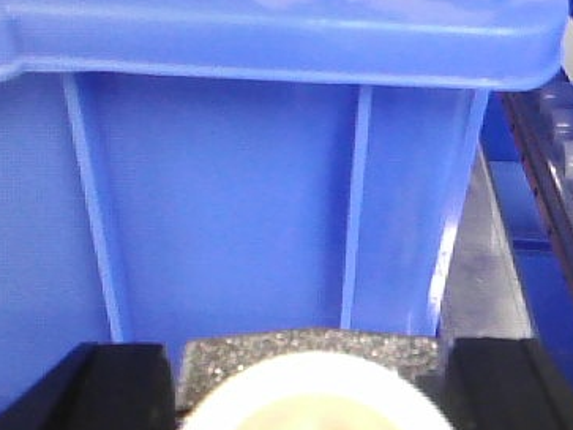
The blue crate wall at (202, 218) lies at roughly 215 mm from the camera.
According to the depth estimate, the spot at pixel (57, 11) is 161 mm from the camera.
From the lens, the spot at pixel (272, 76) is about 167 mm away.
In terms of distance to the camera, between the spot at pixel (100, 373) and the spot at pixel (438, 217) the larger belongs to the spot at pixel (438, 217).
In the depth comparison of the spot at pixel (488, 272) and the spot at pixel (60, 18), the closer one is the spot at pixel (60, 18).
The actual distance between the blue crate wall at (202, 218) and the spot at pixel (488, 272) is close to 150 mm.
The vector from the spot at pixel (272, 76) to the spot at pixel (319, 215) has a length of 57 mm.
